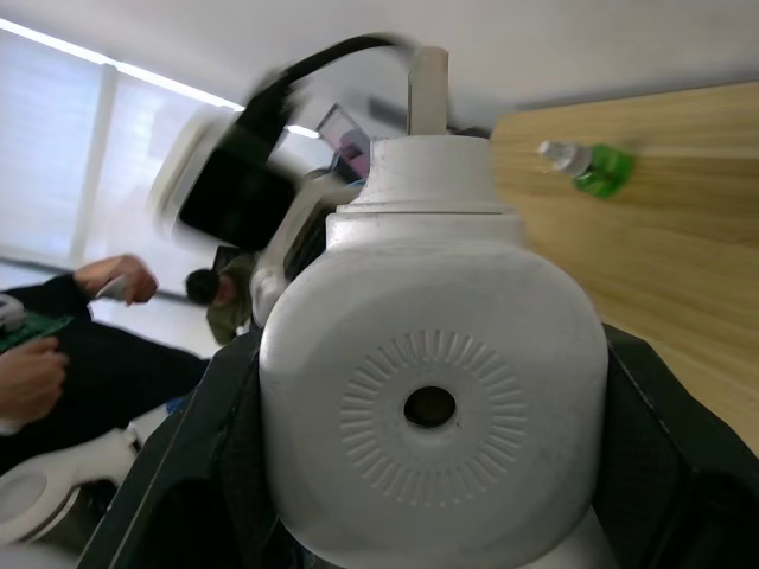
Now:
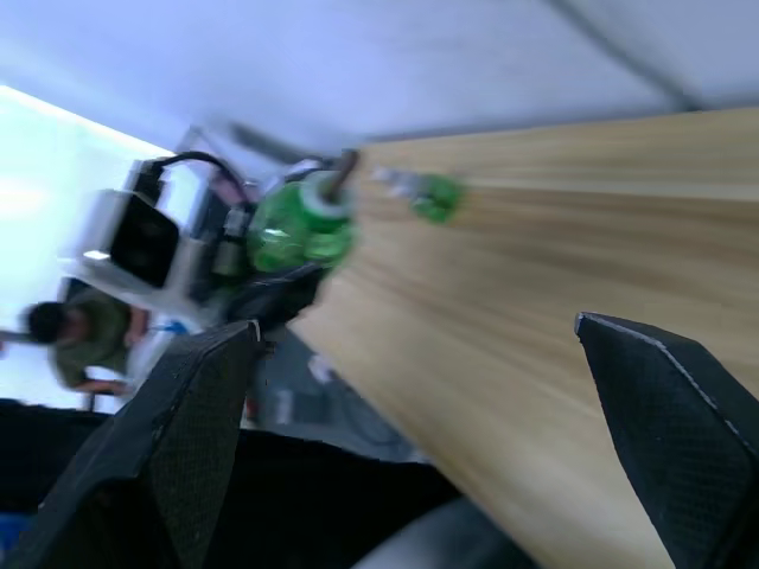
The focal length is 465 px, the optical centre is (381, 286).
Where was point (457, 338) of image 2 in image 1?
[624, 325]
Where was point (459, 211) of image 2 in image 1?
[630, 185]
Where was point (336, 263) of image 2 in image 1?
moved
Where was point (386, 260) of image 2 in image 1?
[537, 236]
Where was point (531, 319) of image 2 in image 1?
[726, 310]
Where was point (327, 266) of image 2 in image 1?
moved
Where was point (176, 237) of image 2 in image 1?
moved
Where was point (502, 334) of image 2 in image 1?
[684, 325]
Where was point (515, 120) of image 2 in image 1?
[708, 75]
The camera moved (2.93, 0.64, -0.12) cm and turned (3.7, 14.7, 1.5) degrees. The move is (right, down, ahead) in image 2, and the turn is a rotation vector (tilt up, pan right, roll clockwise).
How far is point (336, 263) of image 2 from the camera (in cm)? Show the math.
Match in image 1: it moved, so can't triangulate
Depth ≈ 21.4 cm
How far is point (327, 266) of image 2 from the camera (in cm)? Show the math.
Match in image 1: it moved, so can't triangulate
Depth ≈ 21.0 cm
